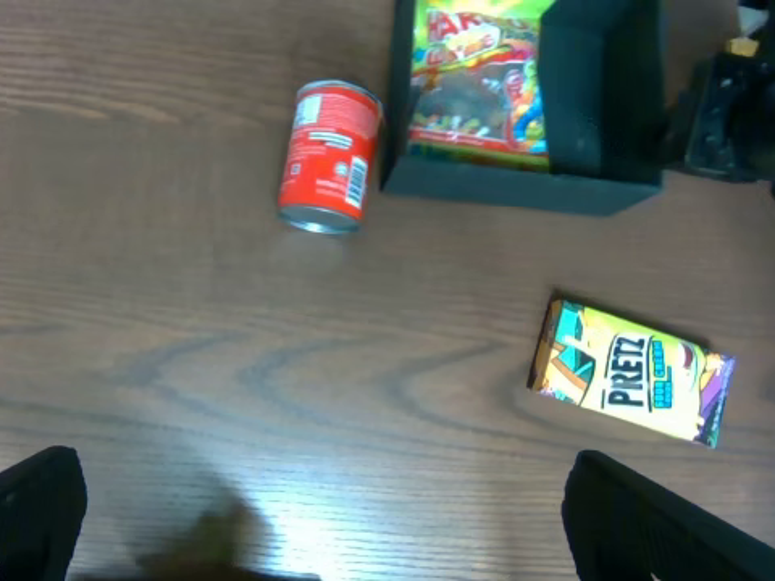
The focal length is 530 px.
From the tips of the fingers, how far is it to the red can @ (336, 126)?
335 mm, roughly.

